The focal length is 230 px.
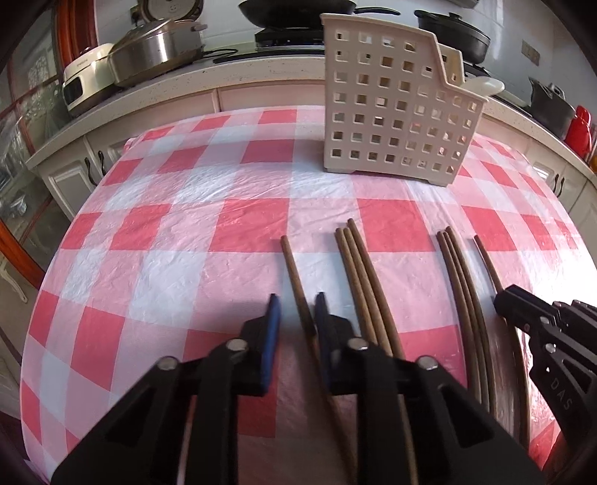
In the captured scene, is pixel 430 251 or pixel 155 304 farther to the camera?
pixel 430 251

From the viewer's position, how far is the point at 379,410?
0.048 metres

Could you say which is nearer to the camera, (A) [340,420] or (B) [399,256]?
(A) [340,420]

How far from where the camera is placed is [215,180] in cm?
21.2

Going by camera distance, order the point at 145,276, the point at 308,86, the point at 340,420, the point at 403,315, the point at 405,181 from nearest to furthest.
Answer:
the point at 340,420 → the point at 403,315 → the point at 145,276 → the point at 405,181 → the point at 308,86

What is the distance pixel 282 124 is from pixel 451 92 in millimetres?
230

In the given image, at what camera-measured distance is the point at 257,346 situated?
81mm

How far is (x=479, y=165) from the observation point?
24.1 centimetres

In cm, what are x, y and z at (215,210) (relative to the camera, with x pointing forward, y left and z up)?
(18.3, 6.9, 2.9)

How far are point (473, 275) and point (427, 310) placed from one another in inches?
2.19

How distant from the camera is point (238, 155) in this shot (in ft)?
0.785

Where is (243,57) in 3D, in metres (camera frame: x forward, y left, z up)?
(0.307, 0.099, 0.341)

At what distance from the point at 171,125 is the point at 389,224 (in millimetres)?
411

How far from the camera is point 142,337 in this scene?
11.6 cm

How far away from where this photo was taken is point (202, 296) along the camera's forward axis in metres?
0.135

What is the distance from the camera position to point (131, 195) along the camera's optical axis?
21.0 centimetres

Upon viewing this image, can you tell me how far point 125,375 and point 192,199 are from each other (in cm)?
15.9

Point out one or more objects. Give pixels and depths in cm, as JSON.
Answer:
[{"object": "kitchen counter", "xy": [224, 71], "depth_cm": 27.3}, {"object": "checked tablecloth", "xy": [168, 231], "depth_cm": 17.1}]
